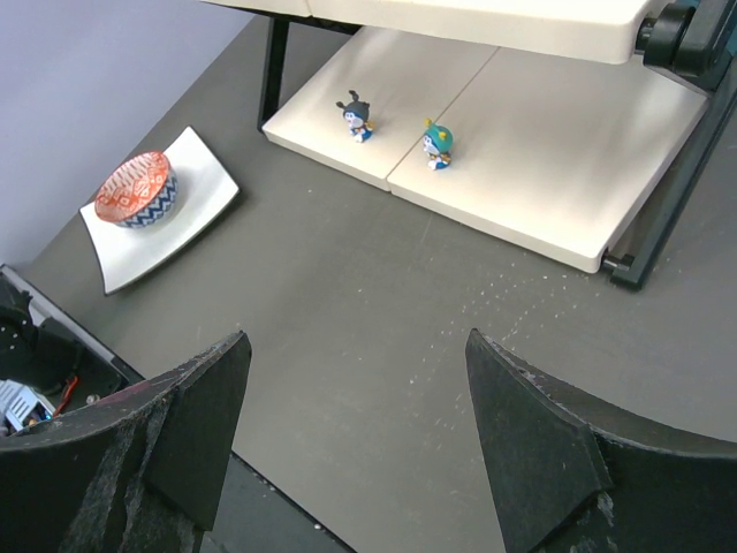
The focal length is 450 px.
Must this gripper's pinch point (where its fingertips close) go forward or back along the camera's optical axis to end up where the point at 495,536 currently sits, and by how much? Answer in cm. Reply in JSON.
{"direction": "forward", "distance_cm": 16.5}

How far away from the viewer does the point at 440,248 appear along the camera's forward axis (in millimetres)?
450

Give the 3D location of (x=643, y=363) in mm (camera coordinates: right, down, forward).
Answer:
(206, 62, 336)

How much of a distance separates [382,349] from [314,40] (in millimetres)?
570

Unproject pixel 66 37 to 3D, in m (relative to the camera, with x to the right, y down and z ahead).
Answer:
(-0.459, -0.369, 0.679)

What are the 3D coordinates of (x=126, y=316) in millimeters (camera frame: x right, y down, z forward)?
(-302, 45, 559)

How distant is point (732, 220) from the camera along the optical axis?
0.365m

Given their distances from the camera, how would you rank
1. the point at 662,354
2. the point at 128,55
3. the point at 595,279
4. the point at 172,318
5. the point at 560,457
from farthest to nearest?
the point at 128,55 → the point at 172,318 → the point at 595,279 → the point at 662,354 → the point at 560,457

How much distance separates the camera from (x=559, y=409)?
0.085 m

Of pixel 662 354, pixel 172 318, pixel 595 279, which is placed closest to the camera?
pixel 662 354

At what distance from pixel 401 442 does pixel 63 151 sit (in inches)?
28.29

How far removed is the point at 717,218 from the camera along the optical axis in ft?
1.215

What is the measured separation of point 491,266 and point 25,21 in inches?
28.87

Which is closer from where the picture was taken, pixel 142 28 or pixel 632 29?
pixel 632 29

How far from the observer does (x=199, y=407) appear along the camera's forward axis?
0.339 ft

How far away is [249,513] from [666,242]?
40.0 cm

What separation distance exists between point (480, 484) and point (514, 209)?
0.235 meters

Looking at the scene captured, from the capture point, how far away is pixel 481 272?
42.1 centimetres

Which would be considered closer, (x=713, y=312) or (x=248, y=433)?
(x=713, y=312)

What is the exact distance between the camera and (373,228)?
19.36 inches

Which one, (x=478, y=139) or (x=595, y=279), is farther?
(x=478, y=139)

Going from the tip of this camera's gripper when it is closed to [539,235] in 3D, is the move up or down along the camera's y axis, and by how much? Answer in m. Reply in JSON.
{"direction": "up", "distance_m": 0.058}

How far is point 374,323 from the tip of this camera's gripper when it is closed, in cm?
28.5

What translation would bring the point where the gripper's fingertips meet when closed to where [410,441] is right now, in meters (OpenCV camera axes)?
(0.038, 0.111, 0.218)

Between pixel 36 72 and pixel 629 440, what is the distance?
0.868 meters

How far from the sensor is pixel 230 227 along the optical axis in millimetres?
573

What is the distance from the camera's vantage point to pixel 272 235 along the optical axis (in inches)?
21.26
